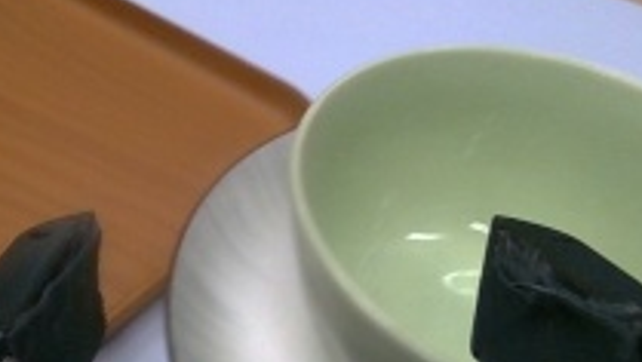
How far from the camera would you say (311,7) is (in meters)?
0.356

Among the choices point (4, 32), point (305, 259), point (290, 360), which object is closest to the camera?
point (305, 259)

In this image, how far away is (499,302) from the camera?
0.094m

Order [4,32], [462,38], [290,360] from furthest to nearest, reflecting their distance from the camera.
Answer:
1. [462,38]
2. [4,32]
3. [290,360]

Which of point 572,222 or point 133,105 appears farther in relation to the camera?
point 133,105

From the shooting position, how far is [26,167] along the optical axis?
0.230 m

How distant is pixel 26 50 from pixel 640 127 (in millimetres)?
236

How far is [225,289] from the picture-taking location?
0.189 meters

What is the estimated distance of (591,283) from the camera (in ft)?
0.268

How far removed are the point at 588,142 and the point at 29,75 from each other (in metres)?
0.211

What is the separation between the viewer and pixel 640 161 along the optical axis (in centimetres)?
20.2

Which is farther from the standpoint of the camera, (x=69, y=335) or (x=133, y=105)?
(x=133, y=105)

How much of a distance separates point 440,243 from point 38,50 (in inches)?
7.50

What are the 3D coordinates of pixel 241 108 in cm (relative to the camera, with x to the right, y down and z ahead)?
(-3.3, -2.9, 27.6)

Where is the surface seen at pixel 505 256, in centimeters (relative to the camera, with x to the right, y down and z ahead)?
(2.5, 1.0, 9.5)

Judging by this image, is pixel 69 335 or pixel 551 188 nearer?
pixel 69 335

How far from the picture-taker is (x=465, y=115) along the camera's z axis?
0.207 m

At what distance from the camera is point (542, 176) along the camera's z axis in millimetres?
214

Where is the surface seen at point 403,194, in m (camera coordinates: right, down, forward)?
(0.025, 0.005, 0.214)

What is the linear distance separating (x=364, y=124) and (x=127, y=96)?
0.123 metres

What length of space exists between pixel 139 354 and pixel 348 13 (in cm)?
22.8

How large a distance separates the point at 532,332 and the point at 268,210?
0.132 m

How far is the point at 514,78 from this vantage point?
204 mm
